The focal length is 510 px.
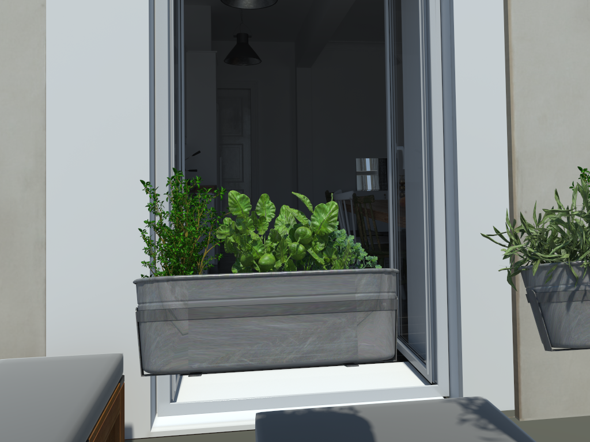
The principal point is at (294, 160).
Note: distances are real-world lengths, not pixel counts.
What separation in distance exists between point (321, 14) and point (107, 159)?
14.1 feet

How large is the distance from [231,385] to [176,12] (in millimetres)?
2393

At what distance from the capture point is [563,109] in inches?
79.4

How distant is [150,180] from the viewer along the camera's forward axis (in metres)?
1.91

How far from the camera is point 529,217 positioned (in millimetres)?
1982

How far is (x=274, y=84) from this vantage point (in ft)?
26.3

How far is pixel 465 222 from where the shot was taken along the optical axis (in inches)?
80.5

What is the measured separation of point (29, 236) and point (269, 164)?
6.23 metres

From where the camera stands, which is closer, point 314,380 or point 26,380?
point 26,380

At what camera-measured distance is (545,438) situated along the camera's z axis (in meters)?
1.82

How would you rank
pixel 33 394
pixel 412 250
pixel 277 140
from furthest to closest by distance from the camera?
pixel 412 250
pixel 277 140
pixel 33 394

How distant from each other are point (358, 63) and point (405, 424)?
24.3 ft

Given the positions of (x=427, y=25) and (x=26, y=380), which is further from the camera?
(x=427, y=25)

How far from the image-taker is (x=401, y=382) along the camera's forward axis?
228cm

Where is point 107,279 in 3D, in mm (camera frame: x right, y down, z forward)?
(-688, 439, 1862)

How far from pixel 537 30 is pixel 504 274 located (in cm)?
99

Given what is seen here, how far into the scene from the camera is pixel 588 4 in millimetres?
2045

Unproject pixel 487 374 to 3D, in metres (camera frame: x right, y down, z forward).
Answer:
(0.77, 0.86, 2.03)

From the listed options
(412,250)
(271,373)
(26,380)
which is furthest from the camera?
(412,250)

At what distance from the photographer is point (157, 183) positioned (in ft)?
6.60

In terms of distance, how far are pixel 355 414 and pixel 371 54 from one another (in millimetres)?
7470

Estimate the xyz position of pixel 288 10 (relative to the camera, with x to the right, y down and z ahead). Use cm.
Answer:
(-9, -193, 654)

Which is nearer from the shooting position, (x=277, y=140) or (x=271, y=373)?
(x=271, y=373)
